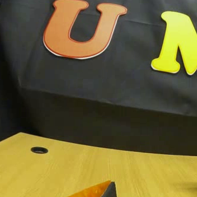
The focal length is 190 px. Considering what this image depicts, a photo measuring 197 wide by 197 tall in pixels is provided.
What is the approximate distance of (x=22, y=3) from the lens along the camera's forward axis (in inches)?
24.97

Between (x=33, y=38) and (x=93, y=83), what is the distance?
301 mm

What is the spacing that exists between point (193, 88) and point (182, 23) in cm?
29.8

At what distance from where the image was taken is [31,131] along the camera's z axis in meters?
0.649

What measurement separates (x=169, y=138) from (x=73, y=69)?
17.13 inches

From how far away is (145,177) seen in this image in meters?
0.414

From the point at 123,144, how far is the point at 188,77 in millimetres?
365

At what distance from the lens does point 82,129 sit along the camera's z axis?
2.091 feet

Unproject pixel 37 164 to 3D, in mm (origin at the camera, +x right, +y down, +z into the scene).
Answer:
(-158, 169, 415)

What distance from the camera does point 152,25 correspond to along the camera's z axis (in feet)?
2.122

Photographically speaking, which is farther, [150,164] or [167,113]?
[167,113]

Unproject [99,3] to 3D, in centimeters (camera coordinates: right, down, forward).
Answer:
(-2.8, -41.0, 66.0)

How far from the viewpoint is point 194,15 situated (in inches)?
25.12

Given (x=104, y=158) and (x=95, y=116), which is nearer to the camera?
(x=104, y=158)

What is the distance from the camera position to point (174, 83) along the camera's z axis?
2.079ft

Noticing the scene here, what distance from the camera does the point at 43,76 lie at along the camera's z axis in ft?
2.094

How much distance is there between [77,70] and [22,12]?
1.207ft

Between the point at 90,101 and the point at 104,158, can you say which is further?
the point at 90,101

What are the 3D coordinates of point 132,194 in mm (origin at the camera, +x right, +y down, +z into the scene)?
(52, 212, 323)

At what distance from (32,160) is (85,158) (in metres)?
0.150

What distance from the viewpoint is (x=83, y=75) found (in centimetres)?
63.8
